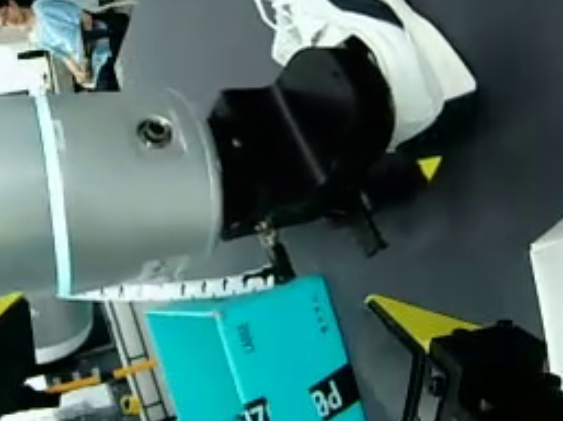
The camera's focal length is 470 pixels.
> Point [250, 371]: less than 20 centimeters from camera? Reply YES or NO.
NO.
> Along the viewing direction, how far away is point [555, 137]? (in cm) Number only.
30.3
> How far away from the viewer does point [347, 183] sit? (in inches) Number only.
10.0
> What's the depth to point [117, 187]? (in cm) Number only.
17.7
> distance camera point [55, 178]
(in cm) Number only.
16.3
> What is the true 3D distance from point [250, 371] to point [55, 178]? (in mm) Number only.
425
